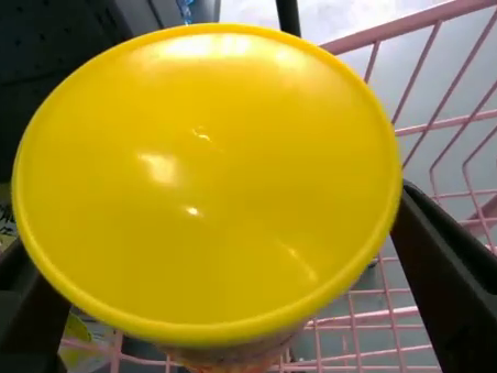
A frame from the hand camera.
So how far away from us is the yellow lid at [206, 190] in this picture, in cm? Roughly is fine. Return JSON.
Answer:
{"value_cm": 7}
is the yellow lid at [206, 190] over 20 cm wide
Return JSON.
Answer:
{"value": false}
